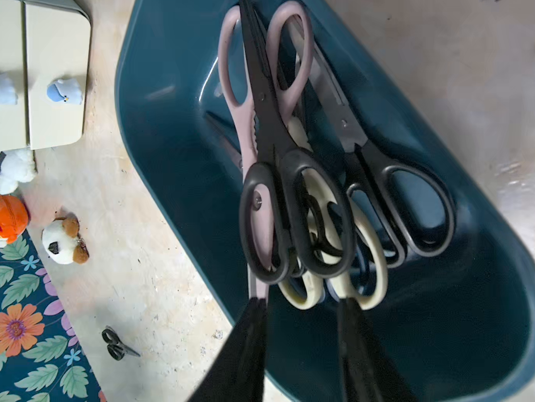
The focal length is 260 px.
Would you say the pink scissors is less than 100 mm from the gripper's fingertips?
=> No.
